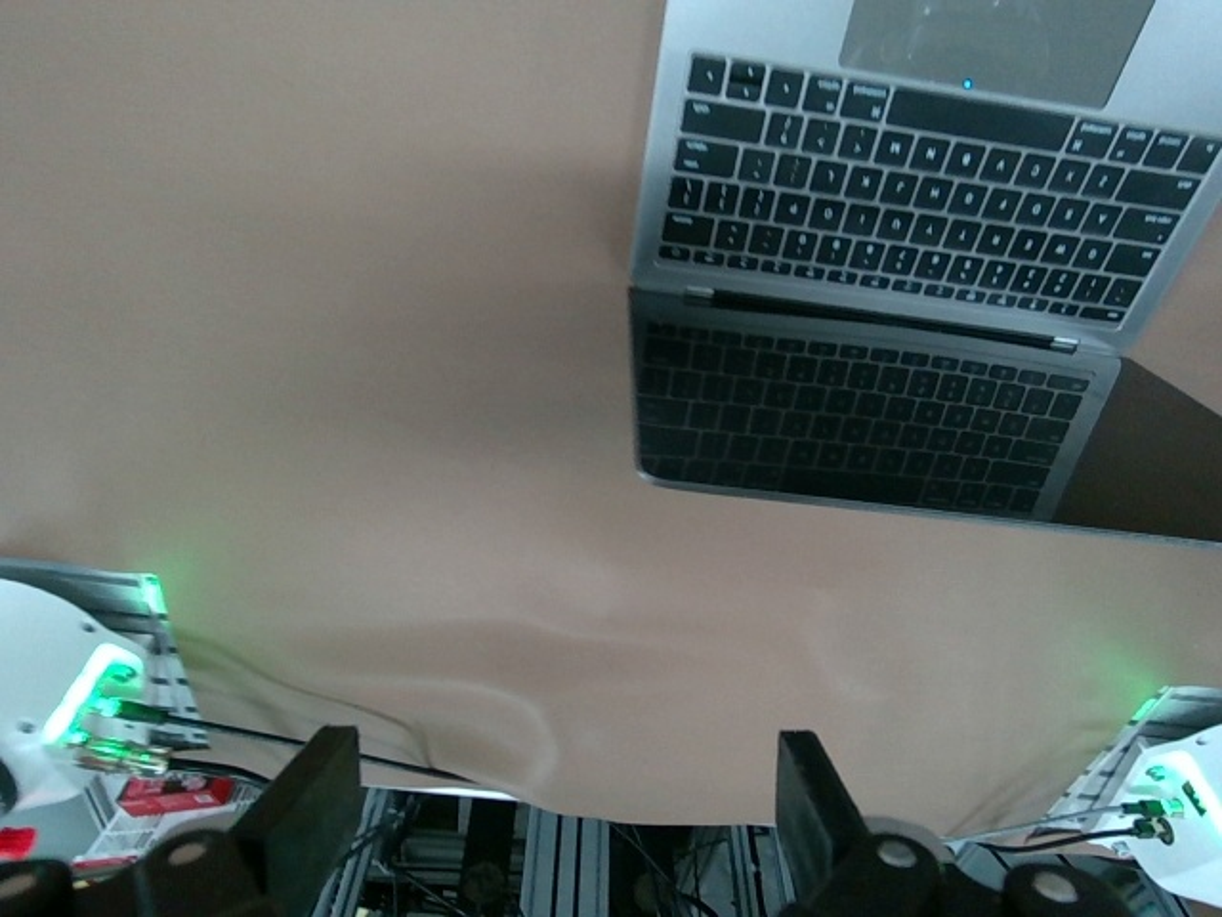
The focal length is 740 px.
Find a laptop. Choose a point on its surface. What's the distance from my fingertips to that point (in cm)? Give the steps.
Where the fingertips would meet: pixel (570, 746), depth ≈ 16.4 cm
Laptop: pixel (923, 211), depth ≈ 39.1 cm
Ahead = object depth − fingertip depth = 39.1 − 16.4 = 22.7 cm
Right of the fingertips ≈ 17.3 cm
Down from the fingertips ≈ -19.8 cm
Total distance = √(ahead² + right² + down²) = √(22.7² + 17.3² + (-19.8)²) = 34.7 cm
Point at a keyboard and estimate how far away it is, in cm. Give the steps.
Position in the image: (808, 176)
Edges: (674, 156), (1173, 233)
Size in the image = √((1173 − 674)² + (233 − 156)²) = 505 px
True size ≈ 27.5 cm
Depth = focal length × true size ÷ size in the image = 740 × 27.5 ÷ 505 = 40.3 cm
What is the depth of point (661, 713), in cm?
63.6
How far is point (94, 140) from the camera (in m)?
0.37
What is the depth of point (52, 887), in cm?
9.6
